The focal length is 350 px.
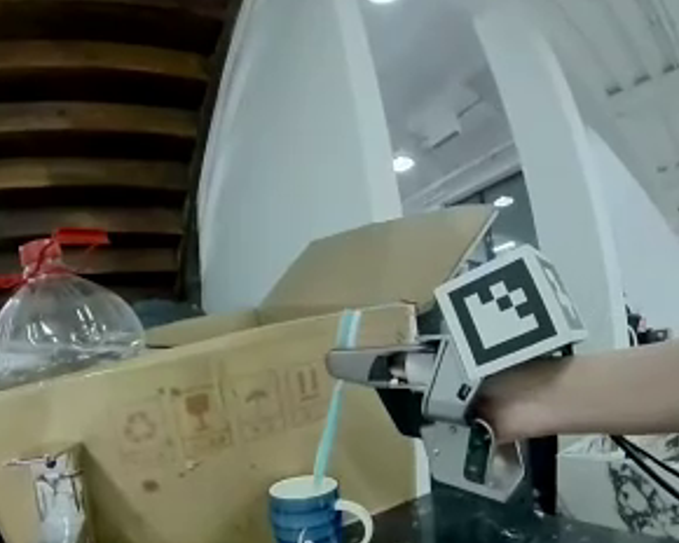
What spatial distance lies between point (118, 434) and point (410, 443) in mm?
371

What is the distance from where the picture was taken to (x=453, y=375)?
0.212 meters

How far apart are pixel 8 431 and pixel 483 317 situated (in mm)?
402

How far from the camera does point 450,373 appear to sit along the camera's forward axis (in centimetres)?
21.4

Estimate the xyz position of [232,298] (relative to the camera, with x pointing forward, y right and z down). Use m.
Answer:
(1.692, -0.517, 0.117)

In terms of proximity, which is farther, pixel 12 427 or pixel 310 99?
pixel 310 99

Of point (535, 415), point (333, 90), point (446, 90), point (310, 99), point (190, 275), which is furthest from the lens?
point (446, 90)

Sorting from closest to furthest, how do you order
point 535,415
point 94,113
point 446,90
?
point 535,415 < point 94,113 < point 446,90

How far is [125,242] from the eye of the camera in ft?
5.998

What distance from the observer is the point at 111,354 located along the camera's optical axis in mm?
413

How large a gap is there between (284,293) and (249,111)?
108.3 cm

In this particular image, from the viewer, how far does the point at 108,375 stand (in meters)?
0.276

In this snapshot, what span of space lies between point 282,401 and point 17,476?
0.919 ft

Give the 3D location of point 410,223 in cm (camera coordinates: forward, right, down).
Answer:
(71.5, 13.9, -9.6)

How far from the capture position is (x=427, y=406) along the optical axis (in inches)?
8.56

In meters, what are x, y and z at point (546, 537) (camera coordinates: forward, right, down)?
(0.282, 0.237, 0.268)

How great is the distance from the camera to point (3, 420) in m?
0.220

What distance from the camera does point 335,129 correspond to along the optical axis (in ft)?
3.243

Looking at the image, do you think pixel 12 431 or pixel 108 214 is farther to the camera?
pixel 108 214

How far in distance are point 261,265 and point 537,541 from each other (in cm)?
126.9

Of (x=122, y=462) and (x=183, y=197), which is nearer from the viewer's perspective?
(x=122, y=462)

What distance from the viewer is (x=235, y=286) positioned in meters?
1.671

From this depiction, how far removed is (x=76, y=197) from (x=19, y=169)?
303 mm
